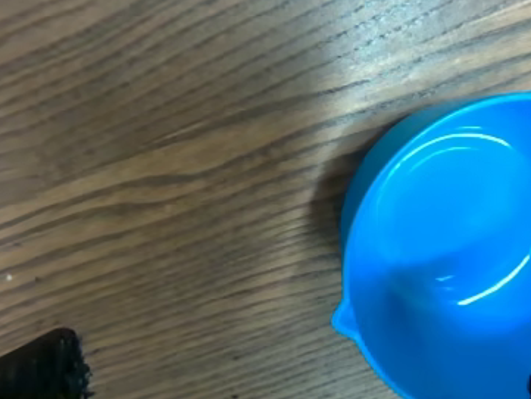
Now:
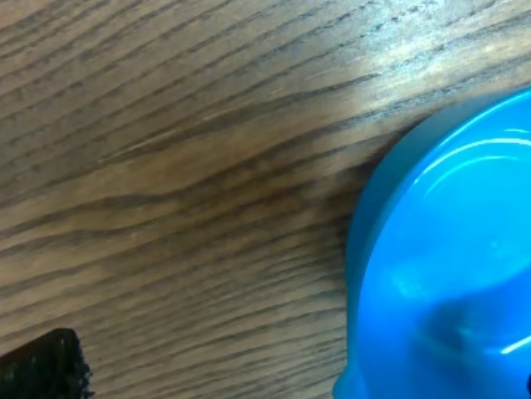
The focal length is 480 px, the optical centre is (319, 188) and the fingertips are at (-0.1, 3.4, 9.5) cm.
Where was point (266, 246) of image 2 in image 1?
[276, 217]
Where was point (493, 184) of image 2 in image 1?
[458, 170]
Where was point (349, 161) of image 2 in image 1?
[343, 149]
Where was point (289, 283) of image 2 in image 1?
[294, 247]
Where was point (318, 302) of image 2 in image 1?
[317, 263]
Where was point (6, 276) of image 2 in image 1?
[63, 239]
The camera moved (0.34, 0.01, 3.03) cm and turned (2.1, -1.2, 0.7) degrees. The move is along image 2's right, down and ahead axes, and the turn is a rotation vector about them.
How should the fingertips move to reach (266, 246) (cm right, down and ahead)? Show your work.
Match in image 1: (276, 217)
Lens distortion: small
Corrected for the turn = (276, 217) rotated by (-2.1, 1.2, -0.7) degrees = (286, 235)
Disparity in x = 286 - 266 = 20 px
Pixels from centre = 286 - 319 = -33 px
Depth = (focal length × move right - pixels from centre × move ahead) / disparity = (480 × 0.34 - (-33) × 3.03) / 20 = (163.2 - (-99.99)) / 20 = 263.19 / 20 = 13.2 cm
Right of the camera = (x - centre x) × depth / focal length = (266 - 319) × 13.2 / 480 = -1.5 cm
Down from the camera = (y - centre y) × depth / focal length = (246 - 188) × 13.2 / 480 = 1.6 cm
From the fingertips = (right, down, depth) - fingertips = (-1.5, 1.6, 13.2) - (-0.1, 3.4, 9.5) = (-1.4, -1.8, 3.7) cm
Between the fingers? no
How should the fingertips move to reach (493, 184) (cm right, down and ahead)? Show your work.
Match in image 1: (458, 170)
Lens distortion: small
Corrected for the turn = (458, 170) rotated by (-2.1, 1.2, -0.7) degrees = (469, 186)
Disparity in x = 469 - 493 = -24 px
Pixels from centre = 469 - 319 = 150 px
Depth = (focal length × move right - pixels from centre × move ahead) / disparity = (480 × 0.34 - 150 × 3.03) / (-24) = (163.2 - 454.5) / (-24) = -291.3 / (-24) = 12.1 cm
Right of the camera = (x - centre x) × depth / focal length = (493 - 319) × 12.1 / 480 = 4.4 cm
Down from the camera = (y - centre y) × depth / focal length = (184 - 188) × 12.1 / 480 = -0.1 cm
From the fingertips = (right, down, depth) - fingertips = (4.4, -0.1, 12.1) - (-0.1, 3.4, 9.5) = (4.5, -3.5, 2.6) cm
Between the fingers? no
